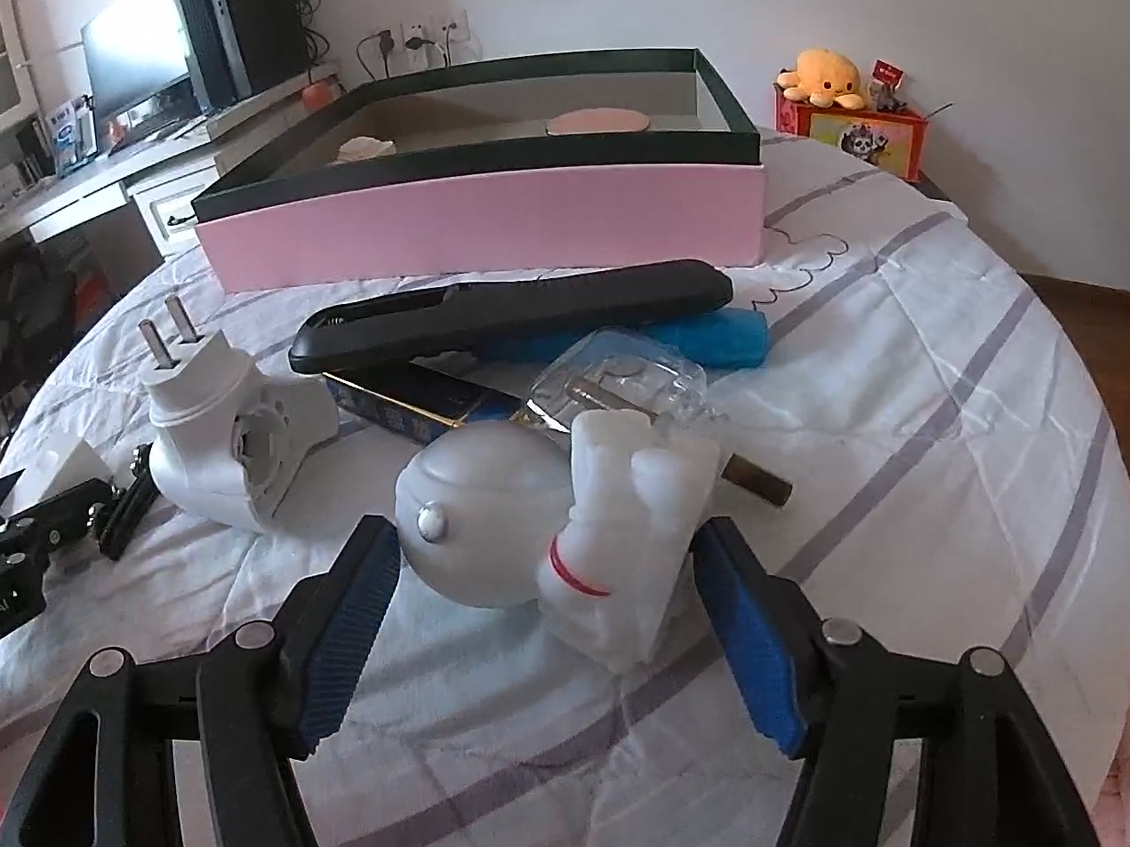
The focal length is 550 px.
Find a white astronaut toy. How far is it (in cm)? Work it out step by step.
Position in the image: (492, 531)
Endpoints: (413, 458), (682, 563)
Size in pixels = sqrt((682 - 413)^2 + (563 - 458)^2) = 289 px
Real size: about 5.9 cm
Distance from the camera = focal length * real size / size in pixels = 550 * 5.9 / 289 = 11.2 cm
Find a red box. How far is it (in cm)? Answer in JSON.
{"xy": [887, 141], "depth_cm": 93.0}
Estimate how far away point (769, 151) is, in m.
0.306
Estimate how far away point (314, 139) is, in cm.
34.0
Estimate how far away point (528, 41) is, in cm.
110.8
